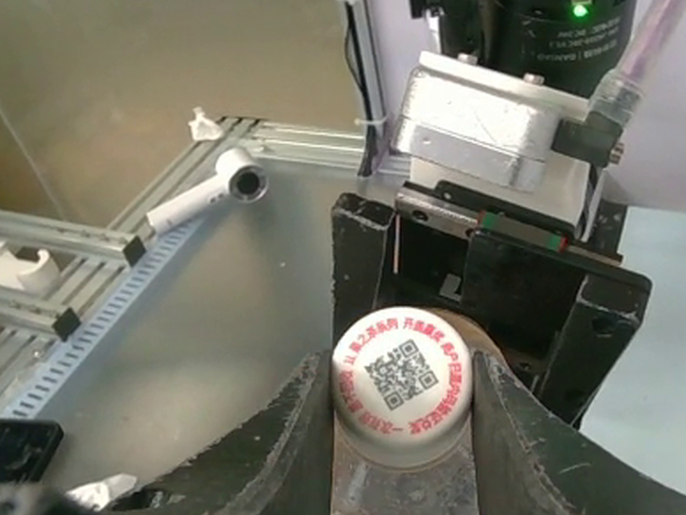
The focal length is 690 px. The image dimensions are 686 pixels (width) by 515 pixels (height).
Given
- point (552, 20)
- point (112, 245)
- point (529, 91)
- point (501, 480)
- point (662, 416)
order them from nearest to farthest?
point (501, 480) < point (529, 91) < point (552, 20) < point (662, 416) < point (112, 245)

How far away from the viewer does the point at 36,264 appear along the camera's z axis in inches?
33.87

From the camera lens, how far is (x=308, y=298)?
764 mm

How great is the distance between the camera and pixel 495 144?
0.596 ft

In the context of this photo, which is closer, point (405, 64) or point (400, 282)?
point (400, 282)

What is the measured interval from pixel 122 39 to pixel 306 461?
3.977 feet

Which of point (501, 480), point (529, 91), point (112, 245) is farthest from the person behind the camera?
point (112, 245)

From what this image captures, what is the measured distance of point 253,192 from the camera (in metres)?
0.904

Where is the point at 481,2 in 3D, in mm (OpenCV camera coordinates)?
(49, -89, 241)

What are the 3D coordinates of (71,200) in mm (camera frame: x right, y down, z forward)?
(-621, -129, 1665)

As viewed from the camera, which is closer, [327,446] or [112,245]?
[327,446]

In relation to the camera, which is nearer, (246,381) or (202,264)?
(246,381)

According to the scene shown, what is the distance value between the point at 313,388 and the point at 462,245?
138 millimetres

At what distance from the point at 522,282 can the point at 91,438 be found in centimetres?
56.1

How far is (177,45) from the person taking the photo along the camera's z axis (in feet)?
3.517

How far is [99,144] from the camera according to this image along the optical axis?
1442 mm

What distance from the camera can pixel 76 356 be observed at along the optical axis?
2.506 ft

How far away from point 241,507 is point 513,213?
177 mm

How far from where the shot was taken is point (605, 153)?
0.595 ft

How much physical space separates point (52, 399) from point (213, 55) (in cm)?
53.6

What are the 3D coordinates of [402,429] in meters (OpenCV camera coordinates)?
(0.011, 0.033, 0.131)

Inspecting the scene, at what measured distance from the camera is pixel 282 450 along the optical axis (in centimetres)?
9.2

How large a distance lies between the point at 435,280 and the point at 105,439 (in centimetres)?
51.2
